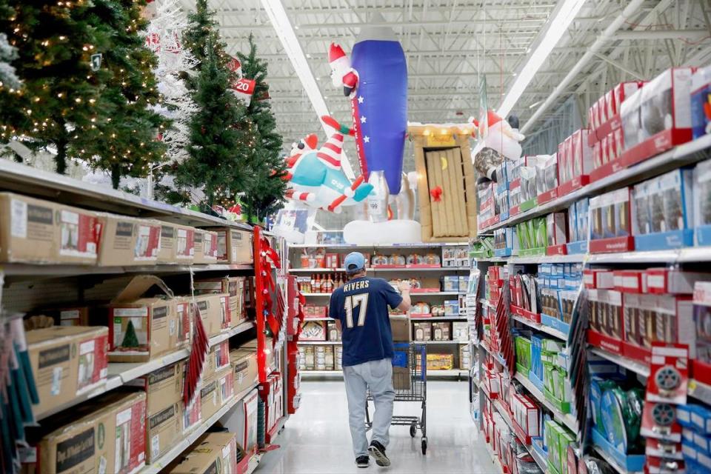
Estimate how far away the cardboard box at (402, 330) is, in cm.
575.0
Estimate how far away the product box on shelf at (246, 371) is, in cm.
432.4
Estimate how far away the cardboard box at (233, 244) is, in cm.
407.8
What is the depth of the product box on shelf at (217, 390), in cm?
354.3
